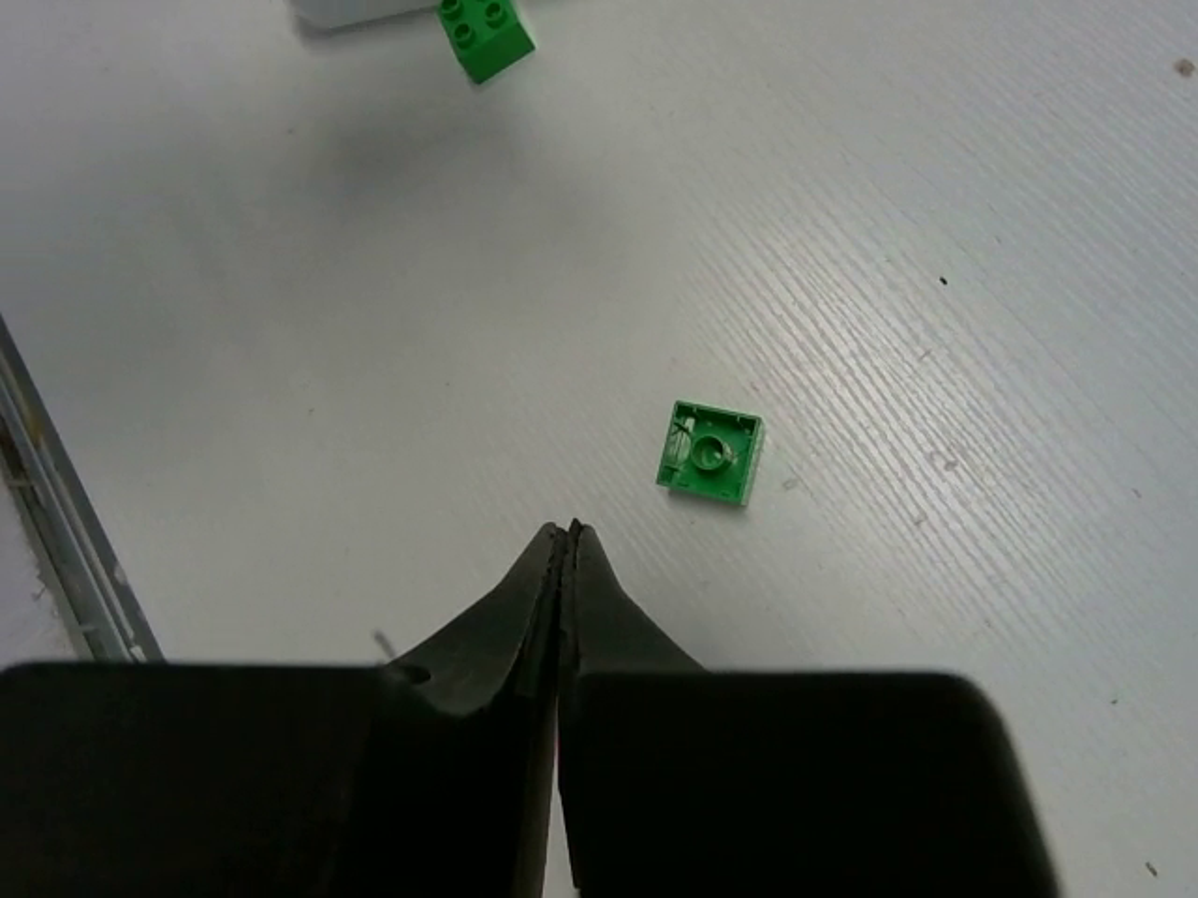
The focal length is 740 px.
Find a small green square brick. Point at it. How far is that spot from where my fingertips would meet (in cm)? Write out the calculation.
Where the fingertips would meet: at (568, 542), depth ≈ 14.9 cm
Small green square brick: at (714, 444), depth ≈ 27.1 cm
Forward = object depth - fingertip depth = 27.1 - 14.9 = 12.2 cm
Right of the fingertips ≈ 4.9 cm
Down from the fingertips ≈ -2.2 cm
Distance = √(forward² + right² + down²) = √(12.2² + 4.9² + (-2.2)²) = 13.3 cm
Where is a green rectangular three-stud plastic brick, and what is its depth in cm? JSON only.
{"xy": [489, 38], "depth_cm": 31.4}
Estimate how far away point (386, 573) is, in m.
0.322
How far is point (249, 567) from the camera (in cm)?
34.4
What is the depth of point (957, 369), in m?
0.262
